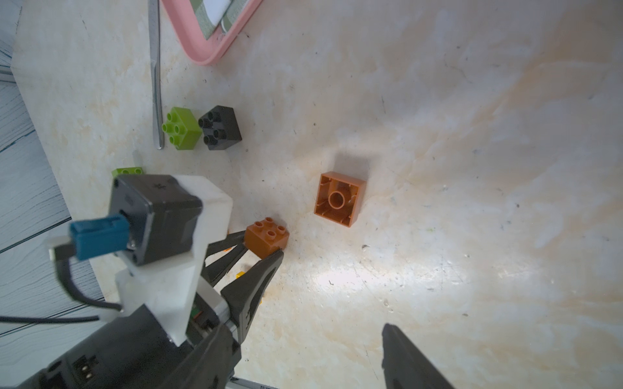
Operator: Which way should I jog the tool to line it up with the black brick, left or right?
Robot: Left
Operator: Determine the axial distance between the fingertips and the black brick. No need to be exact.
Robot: 15 cm
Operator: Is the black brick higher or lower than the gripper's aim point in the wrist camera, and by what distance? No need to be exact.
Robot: Up: 6 cm
